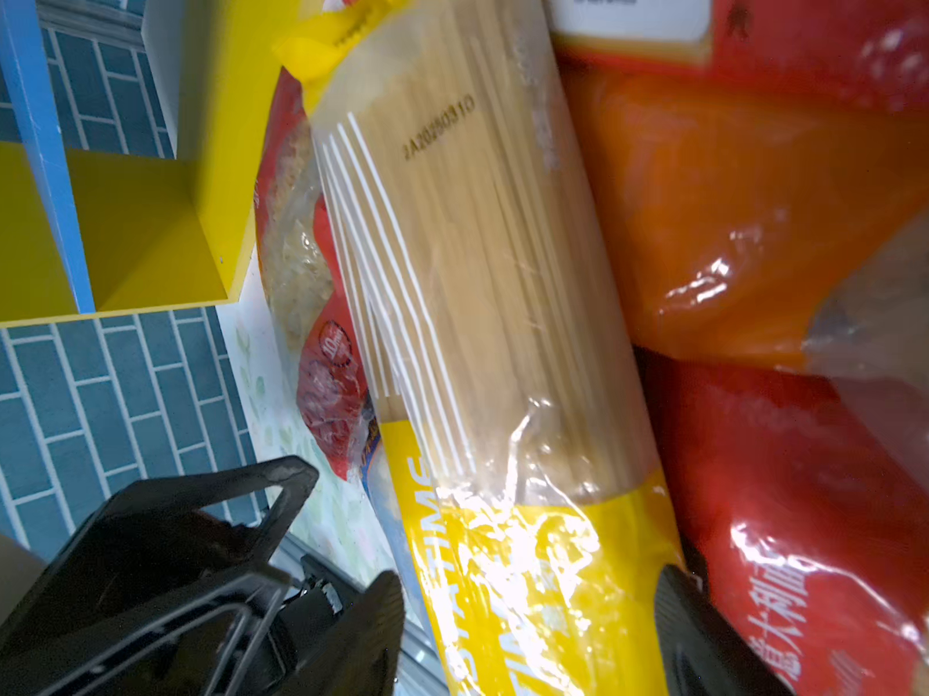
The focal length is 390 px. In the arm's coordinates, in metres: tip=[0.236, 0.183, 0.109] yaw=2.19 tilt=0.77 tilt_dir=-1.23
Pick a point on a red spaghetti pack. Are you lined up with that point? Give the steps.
Red spaghetti pack: pixel (867, 598)
Going straight down, the gripper lands at: (553, 556)
Offset right in the image ≈ 0.062 m
Offset up in the image ≈ -0.002 m
Image right, in the arm's axes = (cos(yaw), sin(yaw)) = (cos(2.19), sin(2.19)) = (-0.580, 0.814)
Image up, in the arm's axes = (-sin(yaw), cos(yaw)) = (-0.814, -0.580)
Move = offset right × image right + offset up × image up = 0.062 × (-0.580, 0.814) + (-0.002) × (-0.814, -0.580) = (-0.034, 0.052) m
Target = tip + move = (0.236, 0.183) + (-0.034, 0.052) = (0.202, 0.235) m
Distance to move = √((-0.034)² + 0.052²) = 0.062 m
Lined up (within 0.02 m)? 0.062 ≥ 0.02, so no
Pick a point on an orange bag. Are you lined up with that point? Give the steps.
Orange bag: pixel (751, 194)
Going straight down, the gripper lands at: (553, 556)
Offset right in the image ≈ 0.027 m
Offset up in the image ≈ 0.085 m
Image right, in the arm's axes = (cos(yaw), sin(yaw)) = (cos(2.19), sin(2.19)) = (-0.580, 0.814)
Image up, in the arm's axes = (-sin(yaw), cos(yaw)) = (-0.814, -0.580)
Move = offset right × image right + offset up × image up = 0.027 × (-0.580, 0.814) + 0.085 × (-0.814, -0.580) = (-0.085, -0.027) m
Target = tip + move = (0.236, 0.183) + (-0.085, -0.027) = (0.151, 0.156) m
Distance to move = √((-0.085)² + (-0.027)²) = 0.089 m
Lined up (within 0.02 m)? 0.089 ≥ 0.02, so no
